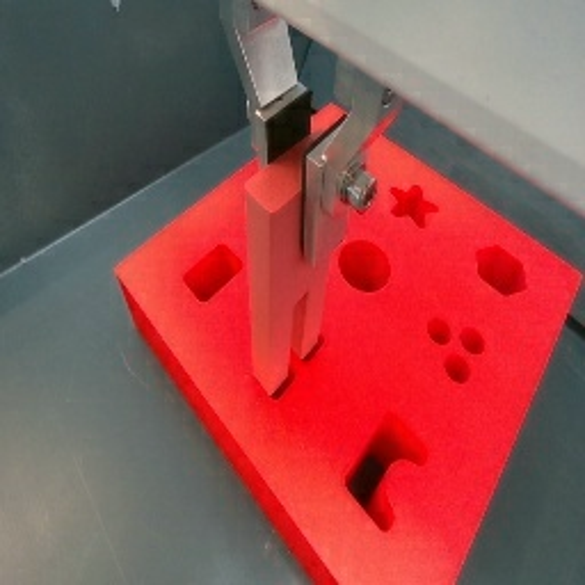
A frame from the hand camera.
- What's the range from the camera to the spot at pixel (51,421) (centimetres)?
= 23.4
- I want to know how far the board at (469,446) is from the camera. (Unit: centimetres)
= 18.5
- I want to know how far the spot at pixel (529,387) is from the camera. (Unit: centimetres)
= 20.2
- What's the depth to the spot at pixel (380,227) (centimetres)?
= 26.1
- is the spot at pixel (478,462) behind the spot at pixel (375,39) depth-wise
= yes
